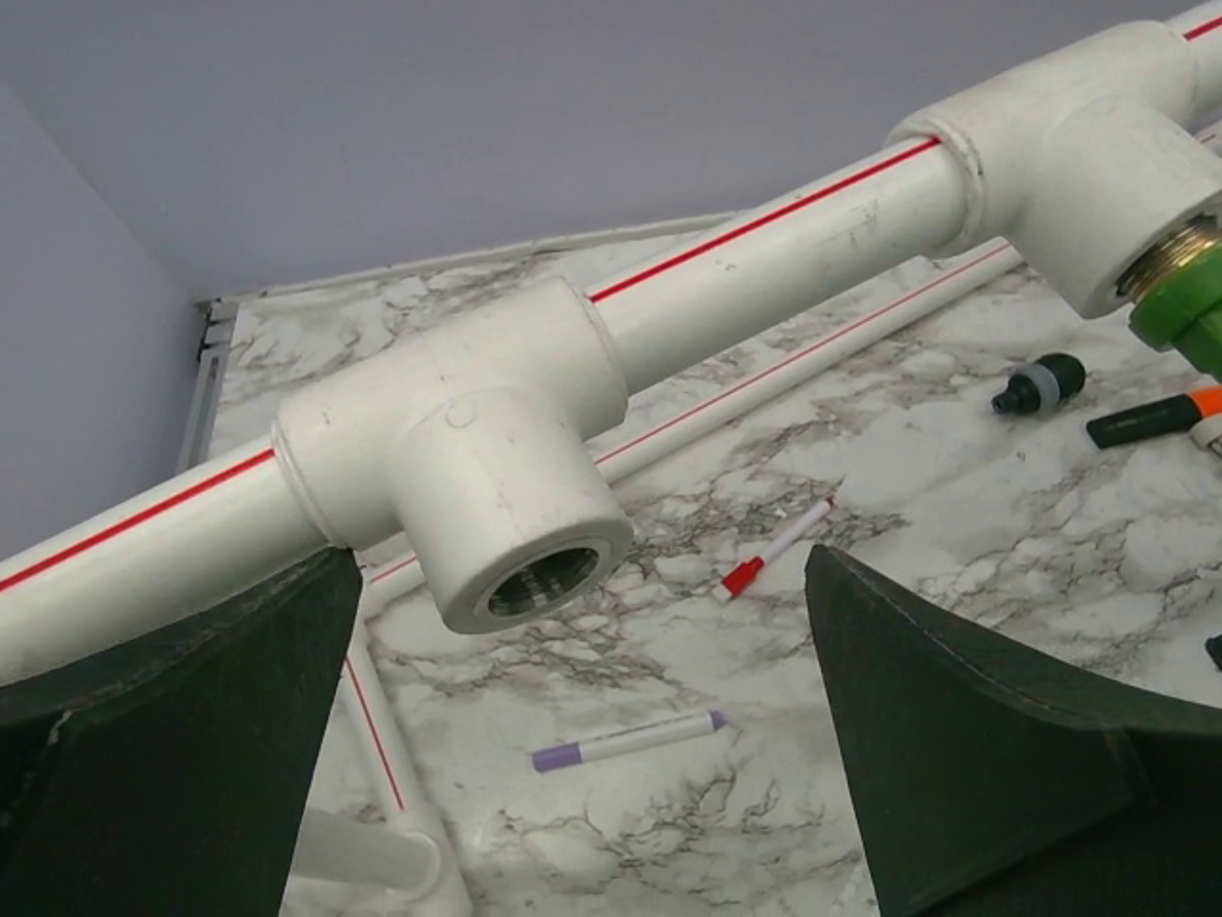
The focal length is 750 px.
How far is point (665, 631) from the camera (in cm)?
51.4
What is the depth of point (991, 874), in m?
0.077
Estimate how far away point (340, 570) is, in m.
0.139
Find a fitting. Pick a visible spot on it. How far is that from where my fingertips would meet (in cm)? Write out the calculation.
Where the fingertips would meet: pixel (583, 562), depth: about 14.9 cm
Fitting: pixel (447, 440), depth: about 13.0 cm
Forward = object depth - fingertip depth = 13.0 - 14.9 = -1.9 cm
Right of the fingertips: about -2.3 cm
Down from the fingertips: about -2.4 cm
Distance = sqrt(forward^2 + right^2 + down^2) = sqrt((-1.9)^2 + (-2.3)^2 + (-2.4)^2) = 3.8 cm
